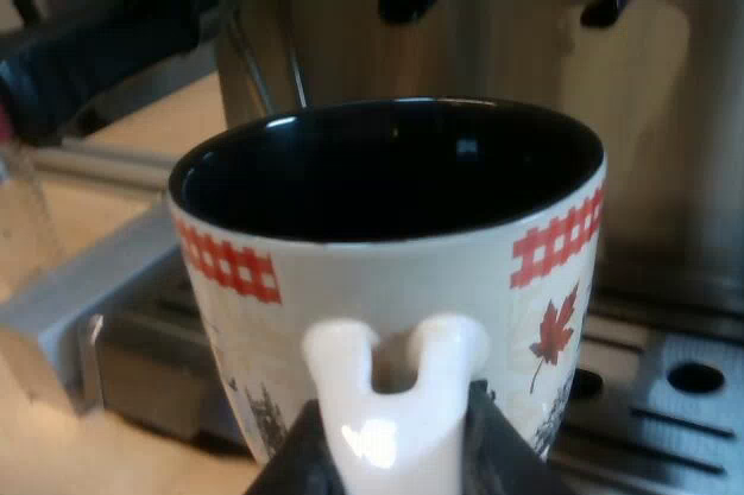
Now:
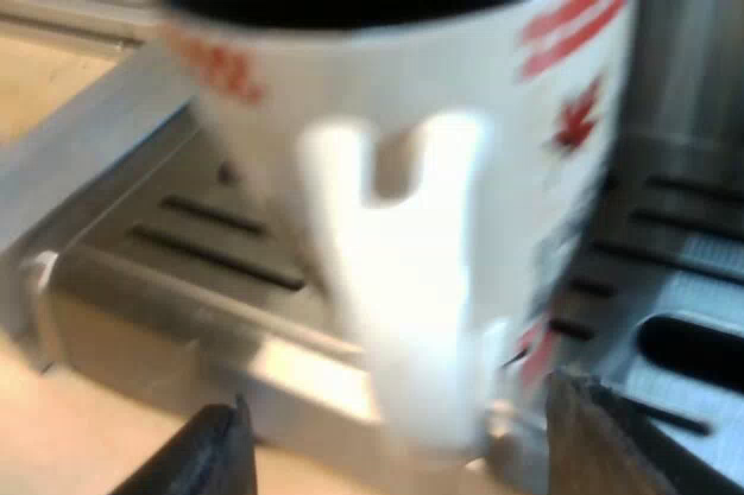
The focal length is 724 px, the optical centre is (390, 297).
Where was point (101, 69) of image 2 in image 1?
[144, 211]
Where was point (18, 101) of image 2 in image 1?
[78, 234]
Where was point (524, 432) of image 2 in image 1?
hidden
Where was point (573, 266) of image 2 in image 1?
hidden
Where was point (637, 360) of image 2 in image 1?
hidden
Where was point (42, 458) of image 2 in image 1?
[78, 467]
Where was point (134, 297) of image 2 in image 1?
[154, 342]
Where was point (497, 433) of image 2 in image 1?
hidden
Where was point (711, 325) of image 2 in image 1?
hidden
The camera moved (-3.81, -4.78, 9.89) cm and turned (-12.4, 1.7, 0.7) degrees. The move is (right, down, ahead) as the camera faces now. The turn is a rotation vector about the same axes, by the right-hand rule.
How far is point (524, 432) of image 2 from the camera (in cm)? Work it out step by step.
Match in image 1: hidden, so can't triangulate
Estimated depth ~ 16.6 cm
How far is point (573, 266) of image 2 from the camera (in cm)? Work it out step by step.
Match in image 1: hidden, so can't triangulate
Estimated depth ~ 20.0 cm
